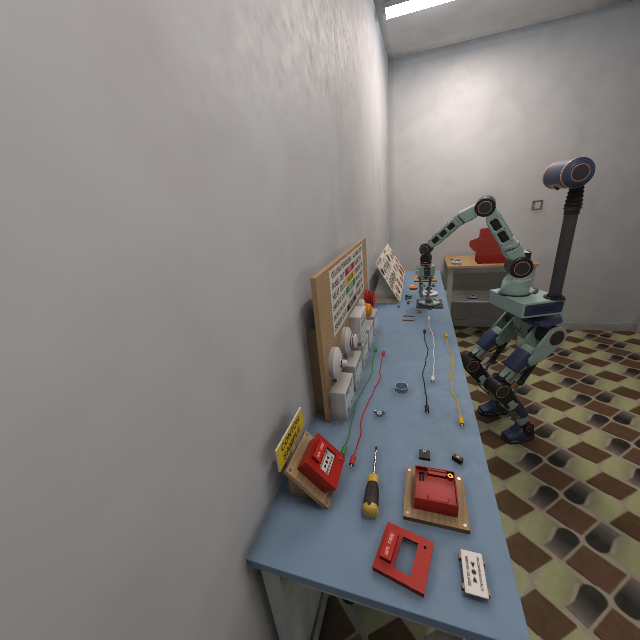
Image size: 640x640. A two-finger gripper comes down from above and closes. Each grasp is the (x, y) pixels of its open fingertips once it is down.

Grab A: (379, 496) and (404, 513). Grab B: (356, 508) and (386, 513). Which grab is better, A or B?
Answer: B

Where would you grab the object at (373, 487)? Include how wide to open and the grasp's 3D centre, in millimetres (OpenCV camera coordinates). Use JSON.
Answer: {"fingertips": [[361, 495], [383, 498]], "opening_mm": 51, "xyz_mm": [121, 408, 683]}

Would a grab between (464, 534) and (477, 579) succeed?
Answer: No

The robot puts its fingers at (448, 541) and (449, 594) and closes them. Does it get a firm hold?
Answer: No

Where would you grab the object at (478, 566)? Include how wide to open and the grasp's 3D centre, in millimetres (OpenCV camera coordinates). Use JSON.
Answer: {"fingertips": [[454, 568], [492, 578]], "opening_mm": 61, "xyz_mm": [276, 457, 532]}

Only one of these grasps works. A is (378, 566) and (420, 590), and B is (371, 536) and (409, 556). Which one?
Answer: B

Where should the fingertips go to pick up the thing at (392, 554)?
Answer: [[374, 539], [405, 555]]

